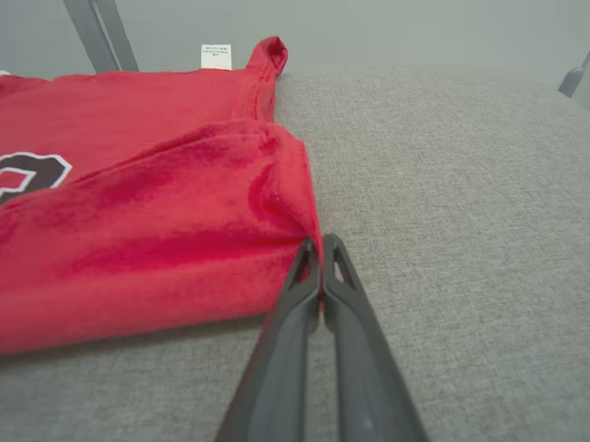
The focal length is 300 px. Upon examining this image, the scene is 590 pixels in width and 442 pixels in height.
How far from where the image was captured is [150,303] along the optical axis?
105mm

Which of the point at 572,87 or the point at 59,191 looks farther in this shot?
the point at 572,87

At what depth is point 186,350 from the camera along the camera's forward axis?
10.6 cm

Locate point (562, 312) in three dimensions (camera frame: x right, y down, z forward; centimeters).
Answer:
(10.8, 3.7, 11.5)

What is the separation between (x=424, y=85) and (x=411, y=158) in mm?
123

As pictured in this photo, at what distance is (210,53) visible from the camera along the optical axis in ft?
0.904

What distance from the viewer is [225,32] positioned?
539 mm

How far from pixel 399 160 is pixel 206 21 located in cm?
51.3

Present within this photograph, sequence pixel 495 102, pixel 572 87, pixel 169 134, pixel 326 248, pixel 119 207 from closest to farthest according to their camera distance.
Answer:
1. pixel 326 248
2. pixel 119 207
3. pixel 169 134
4. pixel 495 102
5. pixel 572 87

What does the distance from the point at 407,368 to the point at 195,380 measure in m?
0.072

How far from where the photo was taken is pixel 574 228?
14.5 centimetres

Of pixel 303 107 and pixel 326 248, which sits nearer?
pixel 326 248

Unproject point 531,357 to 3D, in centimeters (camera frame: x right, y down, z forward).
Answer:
(8.6, 5.0, 10.4)

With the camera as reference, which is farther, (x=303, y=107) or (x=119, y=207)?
(x=303, y=107)

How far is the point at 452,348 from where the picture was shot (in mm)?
106

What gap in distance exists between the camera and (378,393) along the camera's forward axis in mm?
53

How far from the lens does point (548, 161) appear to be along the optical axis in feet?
0.602

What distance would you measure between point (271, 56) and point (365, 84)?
0.275 ft

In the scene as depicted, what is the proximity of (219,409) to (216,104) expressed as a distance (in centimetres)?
19.0

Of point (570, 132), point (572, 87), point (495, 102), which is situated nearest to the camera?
point (570, 132)

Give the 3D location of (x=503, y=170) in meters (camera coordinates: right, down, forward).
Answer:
(0.126, -0.031, 0.175)

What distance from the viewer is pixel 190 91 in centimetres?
23.6

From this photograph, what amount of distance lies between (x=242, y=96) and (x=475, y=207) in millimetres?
159
